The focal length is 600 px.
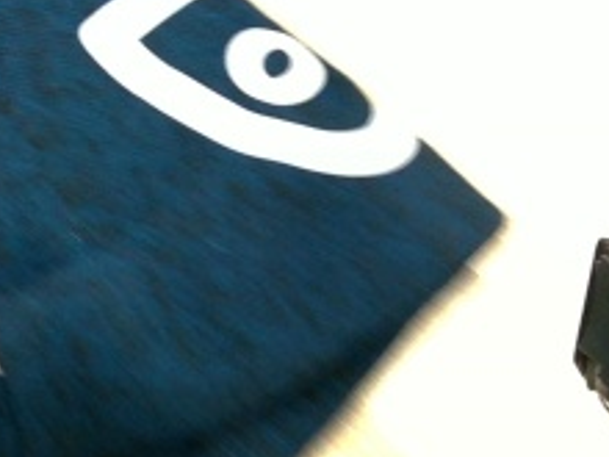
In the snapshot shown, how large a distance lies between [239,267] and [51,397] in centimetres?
5.3

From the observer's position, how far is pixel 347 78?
0.18 metres

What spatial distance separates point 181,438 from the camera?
0.13 metres

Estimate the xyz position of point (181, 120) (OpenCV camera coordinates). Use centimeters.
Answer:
(-3.6, -3.1, 17.0)

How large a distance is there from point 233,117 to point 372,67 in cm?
4.7

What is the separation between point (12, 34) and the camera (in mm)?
177

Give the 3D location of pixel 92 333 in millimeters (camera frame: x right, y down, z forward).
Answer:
(-49, 24, 135)

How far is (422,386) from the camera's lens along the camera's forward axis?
0.474 ft

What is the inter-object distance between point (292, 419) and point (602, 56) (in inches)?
5.83

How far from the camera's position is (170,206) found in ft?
0.52

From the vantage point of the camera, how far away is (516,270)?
0.16 m

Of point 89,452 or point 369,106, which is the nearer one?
point 89,452

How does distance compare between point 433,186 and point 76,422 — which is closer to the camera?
point 76,422

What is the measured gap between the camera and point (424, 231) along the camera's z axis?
0.531 ft

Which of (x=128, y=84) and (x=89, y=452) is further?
(x=128, y=84)

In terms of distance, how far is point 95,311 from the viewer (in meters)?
0.14

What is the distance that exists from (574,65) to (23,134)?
16.7cm

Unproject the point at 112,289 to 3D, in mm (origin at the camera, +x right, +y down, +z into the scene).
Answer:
(-47, 15, 142)

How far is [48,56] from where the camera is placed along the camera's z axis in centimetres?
17.6

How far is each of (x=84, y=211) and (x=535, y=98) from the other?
5.34 inches

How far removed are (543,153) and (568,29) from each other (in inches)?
2.05
